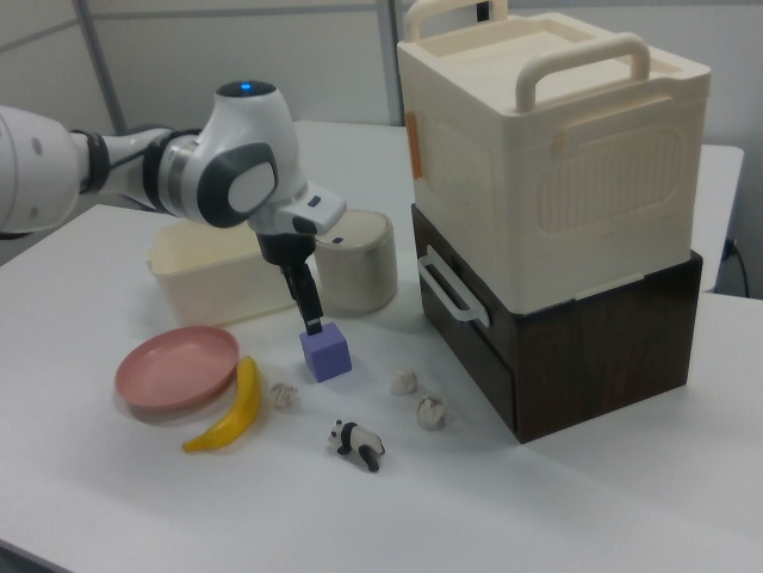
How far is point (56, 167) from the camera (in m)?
0.605
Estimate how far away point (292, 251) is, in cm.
93.2
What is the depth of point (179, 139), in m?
0.815
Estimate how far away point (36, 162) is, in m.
0.589
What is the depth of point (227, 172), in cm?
77.7
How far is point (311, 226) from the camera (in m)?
0.881
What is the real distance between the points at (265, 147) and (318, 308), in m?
0.235
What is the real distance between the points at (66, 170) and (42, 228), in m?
0.057
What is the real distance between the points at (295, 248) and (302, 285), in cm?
4.9
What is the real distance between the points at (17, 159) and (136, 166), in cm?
23.8
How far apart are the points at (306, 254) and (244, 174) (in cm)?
18.6
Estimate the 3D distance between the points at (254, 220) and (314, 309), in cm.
14.7
